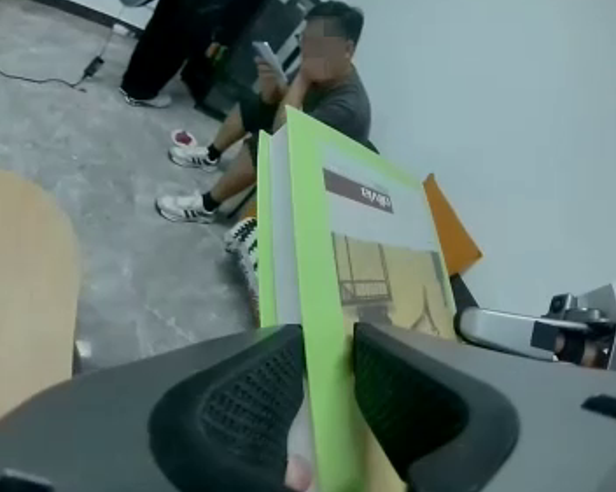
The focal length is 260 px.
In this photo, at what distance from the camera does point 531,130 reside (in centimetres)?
83.2

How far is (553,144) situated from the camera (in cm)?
77.2

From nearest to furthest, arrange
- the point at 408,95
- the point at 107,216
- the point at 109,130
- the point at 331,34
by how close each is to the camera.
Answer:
the point at 331,34
the point at 107,216
the point at 109,130
the point at 408,95

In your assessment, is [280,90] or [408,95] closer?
[280,90]

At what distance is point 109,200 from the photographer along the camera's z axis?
0.930m

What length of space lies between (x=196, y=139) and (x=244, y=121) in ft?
1.666

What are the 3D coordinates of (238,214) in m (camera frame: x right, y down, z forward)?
(-0.356, -0.156, 1.331)

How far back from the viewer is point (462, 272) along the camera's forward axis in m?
1.049

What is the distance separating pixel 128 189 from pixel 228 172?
1.480 feet

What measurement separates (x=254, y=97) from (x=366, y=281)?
1228mm

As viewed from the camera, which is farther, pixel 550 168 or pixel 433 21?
pixel 433 21

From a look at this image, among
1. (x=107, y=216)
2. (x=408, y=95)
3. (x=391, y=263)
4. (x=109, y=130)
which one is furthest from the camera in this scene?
(x=408, y=95)

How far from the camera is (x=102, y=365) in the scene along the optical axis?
26.45 inches

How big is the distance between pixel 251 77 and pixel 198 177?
3.062 feet

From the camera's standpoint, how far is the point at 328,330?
111 mm

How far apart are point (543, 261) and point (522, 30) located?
1.124 meters

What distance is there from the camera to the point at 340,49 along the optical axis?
0.787 metres

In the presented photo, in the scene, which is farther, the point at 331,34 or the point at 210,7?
the point at 210,7

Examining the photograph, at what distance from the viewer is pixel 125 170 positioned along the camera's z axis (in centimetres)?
104.2

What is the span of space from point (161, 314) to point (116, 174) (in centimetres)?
64.9

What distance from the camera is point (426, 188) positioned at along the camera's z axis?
99.7 cm

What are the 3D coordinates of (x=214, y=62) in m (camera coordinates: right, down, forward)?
(-0.718, -1.323, 1.599)

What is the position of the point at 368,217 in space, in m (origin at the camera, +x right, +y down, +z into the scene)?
(0.032, -0.014, 0.135)
